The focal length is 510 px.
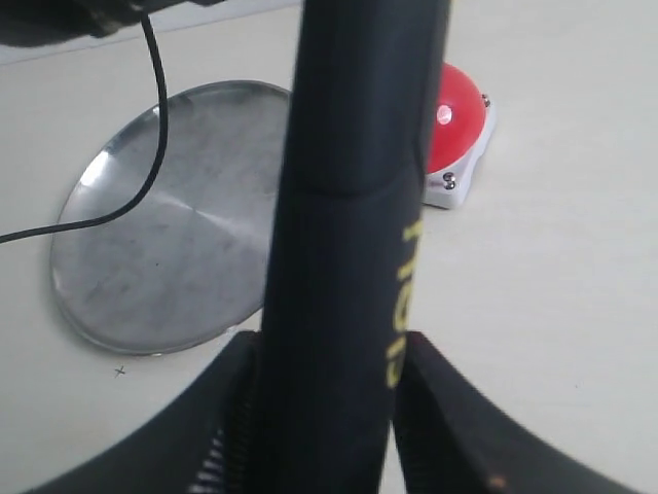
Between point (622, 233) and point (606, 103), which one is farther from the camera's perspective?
point (606, 103)

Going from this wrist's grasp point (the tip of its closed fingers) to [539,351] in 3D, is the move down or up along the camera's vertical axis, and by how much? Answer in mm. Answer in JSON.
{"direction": "down", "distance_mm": 38}

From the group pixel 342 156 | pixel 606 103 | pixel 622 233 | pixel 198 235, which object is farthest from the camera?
pixel 198 235

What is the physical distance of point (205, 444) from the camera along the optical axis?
0.072m

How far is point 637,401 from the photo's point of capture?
262 mm

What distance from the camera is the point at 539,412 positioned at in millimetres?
275

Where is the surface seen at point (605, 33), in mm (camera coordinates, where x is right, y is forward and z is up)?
(207, 381, 144)

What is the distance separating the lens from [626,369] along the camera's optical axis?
27.0 centimetres

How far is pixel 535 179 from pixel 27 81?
60.9 cm

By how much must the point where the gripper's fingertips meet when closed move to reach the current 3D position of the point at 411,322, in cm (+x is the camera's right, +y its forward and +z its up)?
(5.4, 20.3, -2.9)

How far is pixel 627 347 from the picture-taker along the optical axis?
0.275 metres

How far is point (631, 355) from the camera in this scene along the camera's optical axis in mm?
273

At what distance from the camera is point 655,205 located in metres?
0.307

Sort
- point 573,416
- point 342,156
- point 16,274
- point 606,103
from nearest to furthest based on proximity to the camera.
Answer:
point 342,156, point 573,416, point 606,103, point 16,274

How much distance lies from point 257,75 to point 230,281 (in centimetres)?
22.2

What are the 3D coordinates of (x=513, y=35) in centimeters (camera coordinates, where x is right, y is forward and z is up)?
(14.9, 41.0, 15.4)

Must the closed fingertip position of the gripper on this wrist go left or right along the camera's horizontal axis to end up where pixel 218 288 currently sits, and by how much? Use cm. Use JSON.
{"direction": "left", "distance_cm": 8.2}

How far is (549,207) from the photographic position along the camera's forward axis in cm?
32.9

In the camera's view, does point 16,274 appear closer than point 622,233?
No

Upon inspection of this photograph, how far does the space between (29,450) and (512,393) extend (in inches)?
13.31

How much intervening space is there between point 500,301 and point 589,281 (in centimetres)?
5.1

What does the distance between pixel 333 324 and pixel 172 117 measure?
469 mm

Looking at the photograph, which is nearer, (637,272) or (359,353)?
(359,353)

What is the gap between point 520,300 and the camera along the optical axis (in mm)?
307

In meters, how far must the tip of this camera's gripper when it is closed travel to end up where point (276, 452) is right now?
0.041

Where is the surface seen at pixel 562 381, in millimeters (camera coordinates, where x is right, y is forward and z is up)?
(128, 279, -84)

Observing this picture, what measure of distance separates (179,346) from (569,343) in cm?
25.2
